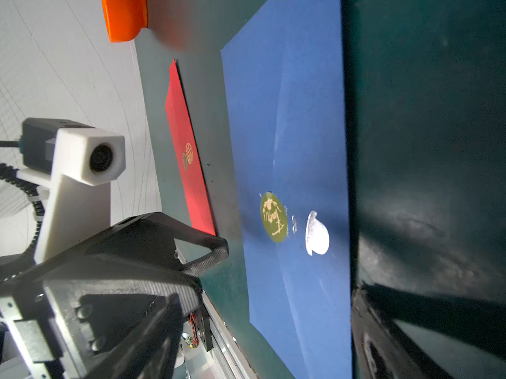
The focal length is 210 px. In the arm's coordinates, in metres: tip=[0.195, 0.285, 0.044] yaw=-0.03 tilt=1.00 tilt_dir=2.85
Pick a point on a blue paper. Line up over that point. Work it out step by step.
Blue paper: pixel (281, 58)
Where the gripper would land: (316, 279)
Error right in the image ≈ -0.029 m
Error up in the image ≈ 0.104 m
Image right, in the arm's axes = (cos(yaw), sin(yaw)) = (cos(-0.03), sin(-0.03)) = (1.000, -0.030)
Image up, in the arm's axes = (-sin(yaw), cos(yaw)) = (0.030, 1.000)
Move = error right × image right + error up × image up = -0.029 × (1.000, -0.030) + 0.104 × (0.030, 1.000) = (-0.026, 0.105) m
Target = tip + move = (0.195, 0.285) + (-0.026, 0.105) = (0.169, 0.390) m
Length of the move = √((-0.026)² + 0.105²) = 0.108 m
Lined up before moving (within 0.02 m)? 0.108 ≥ 0.02, so no
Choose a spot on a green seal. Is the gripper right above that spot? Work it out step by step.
Green seal: pixel (275, 223)
Where the gripper would land: (316, 279)
Error right in the image ≈ -0.036 m
Error up in the image ≈ 0.017 m
Image right, in the arm's axes = (cos(yaw), sin(yaw)) = (cos(-0.03), sin(-0.03)) = (1.000, -0.030)
Image up, in the arm's axes = (-sin(yaw), cos(yaw)) = (0.030, 1.000)
Move = error right × image right + error up × image up = -0.036 × (1.000, -0.030) + 0.017 × (0.030, 1.000) = (-0.035, 0.018) m
Target = tip + move = (0.195, 0.285) + (-0.035, 0.018) = (0.160, 0.303) m
Length of the move = √((-0.035)² + 0.018²) = 0.039 m
Lined up (within 0.02 m)? 0.039 ≥ 0.02, so no
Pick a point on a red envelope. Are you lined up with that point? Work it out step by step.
Red envelope: pixel (182, 136)
Where the gripper would land: (316, 279)
Error right in the image ≈ -0.238 m
Error up in the image ≈ 0.063 m
Image right, in the arm's axes = (cos(yaw), sin(yaw)) = (cos(-0.03), sin(-0.03)) = (1.000, -0.030)
Image up, in the arm's axes = (-sin(yaw), cos(yaw)) = (0.030, 1.000)
Move = error right × image right + error up × image up = -0.238 × (1.000, -0.030) + 0.063 × (0.030, 1.000) = (-0.236, 0.070) m
Target = tip + move = (0.195, 0.285) + (-0.236, 0.070) = (-0.041, 0.355) m
Length of the move = √((-0.236)² + 0.070²) = 0.246 m
Lined up (within 0.02 m)? 0.246 ≥ 0.02, so no
